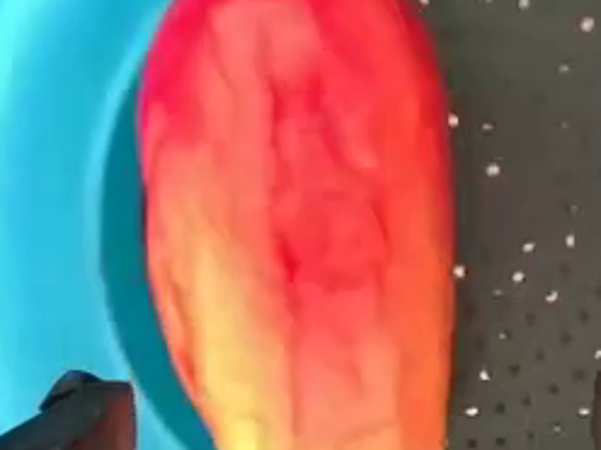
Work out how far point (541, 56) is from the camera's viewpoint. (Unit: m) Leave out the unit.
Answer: 0.154
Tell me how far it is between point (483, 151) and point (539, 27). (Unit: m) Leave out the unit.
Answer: 0.026
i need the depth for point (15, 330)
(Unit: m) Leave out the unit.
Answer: 0.150
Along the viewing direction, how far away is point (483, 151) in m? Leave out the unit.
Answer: 0.161
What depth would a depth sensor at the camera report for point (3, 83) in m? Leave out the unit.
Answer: 0.133
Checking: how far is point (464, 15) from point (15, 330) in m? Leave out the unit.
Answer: 0.106
